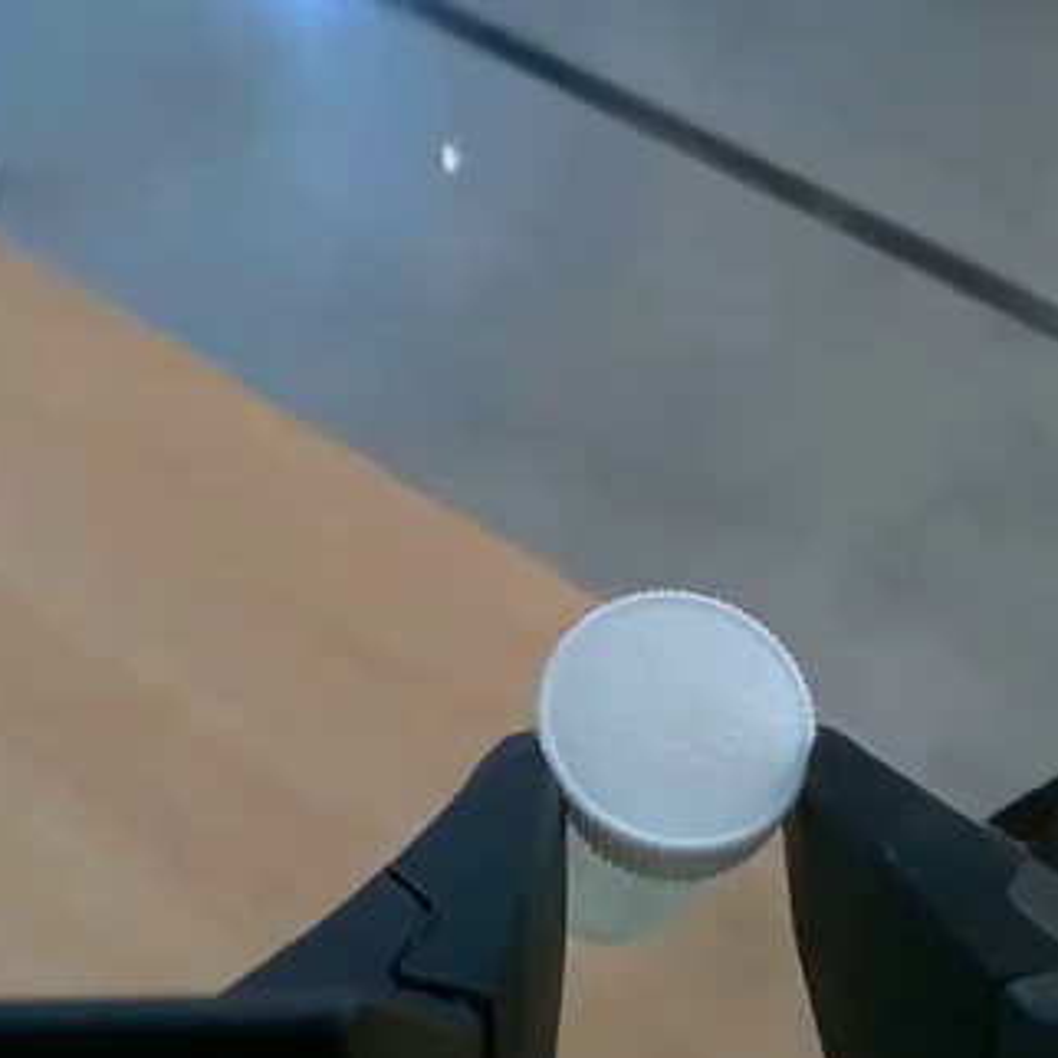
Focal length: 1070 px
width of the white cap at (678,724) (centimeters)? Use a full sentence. For the white cap at (678,724), the width is 2.5 centimeters.
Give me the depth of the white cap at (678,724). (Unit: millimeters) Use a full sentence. From the lens, the white cap at (678,724) is about 97 millimeters away.
